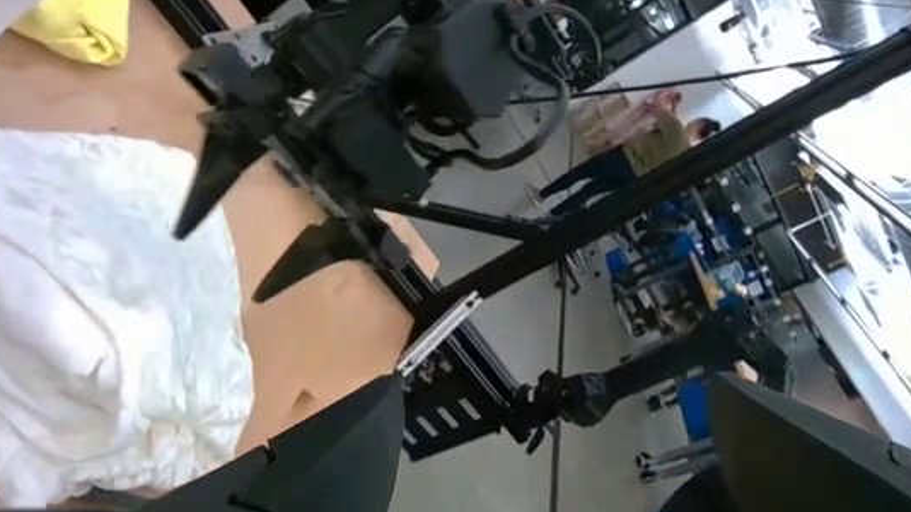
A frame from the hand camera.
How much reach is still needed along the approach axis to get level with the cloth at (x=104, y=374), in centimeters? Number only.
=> 15.9
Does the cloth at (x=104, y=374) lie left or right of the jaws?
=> left
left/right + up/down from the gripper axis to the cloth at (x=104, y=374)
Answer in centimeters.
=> 21.9 to the left / 8.1 down
